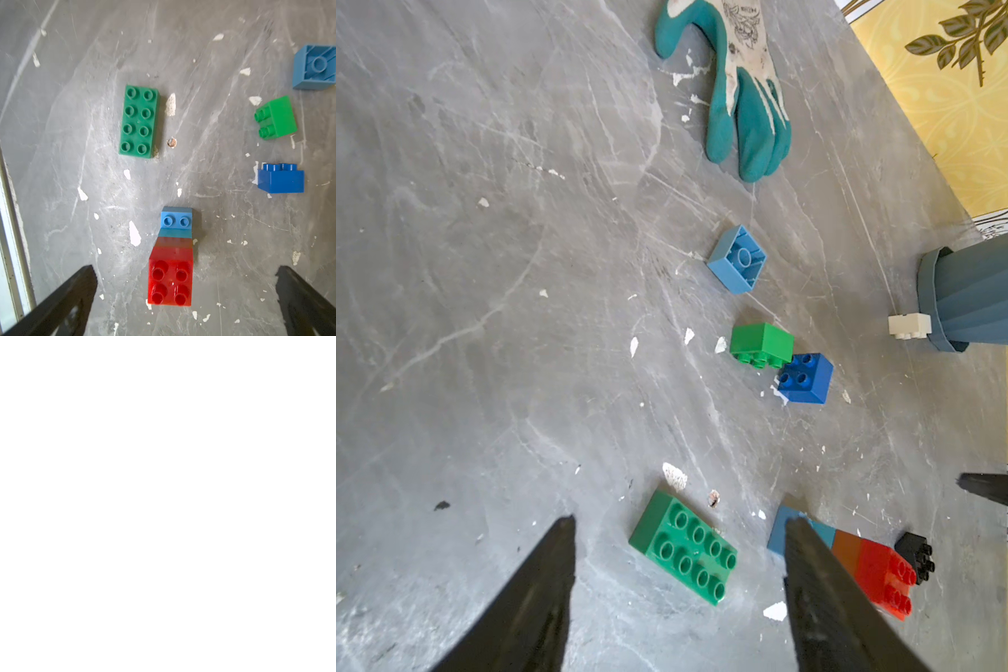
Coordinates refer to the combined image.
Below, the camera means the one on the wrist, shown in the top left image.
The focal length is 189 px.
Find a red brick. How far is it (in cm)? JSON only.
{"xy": [170, 282], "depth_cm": 13.3}
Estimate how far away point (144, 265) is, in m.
0.213
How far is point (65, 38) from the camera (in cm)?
19.8
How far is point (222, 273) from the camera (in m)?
0.212
